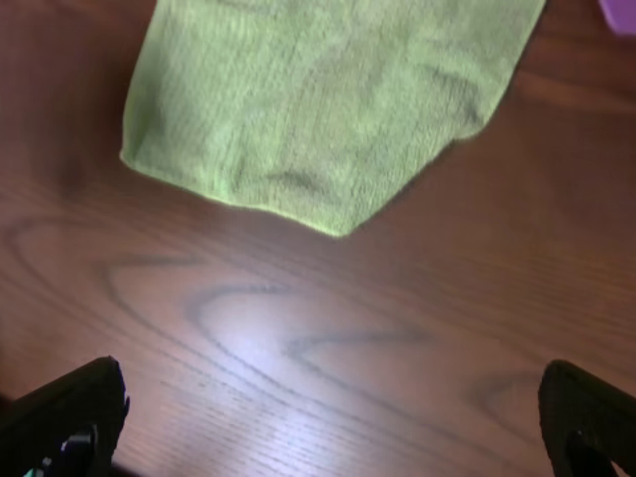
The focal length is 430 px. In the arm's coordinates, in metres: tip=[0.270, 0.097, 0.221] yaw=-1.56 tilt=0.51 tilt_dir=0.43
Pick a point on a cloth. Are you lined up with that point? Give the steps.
Cloth: at (301, 98)
Spot straight below the gripper: (396, 294)
Error right in the image ≈ -0.073 m
Error up in the image ≈ 0.151 m
Image right, in the arm's axes = (cos(yaw), sin(yaw)) = (cos(-1.56), sin(-1.56)) = (0.011, -1.000)
Image up, in the arm's axes = (-sin(yaw), cos(yaw)) = (1.000, 0.011)
Move = error right × image right + error up × image up = -0.073 × (0.011, -1.000) + 0.151 × (1.000, 0.011) = (0.150, 0.075) m
Target = tip + move = (0.270, 0.097) + (0.150, 0.075) = (0.420, 0.172) m
Distance to move = √(0.150² + 0.075²) = 0.168 m
Lined up (within 0.02 m)? 0.168 ≥ 0.02, so no
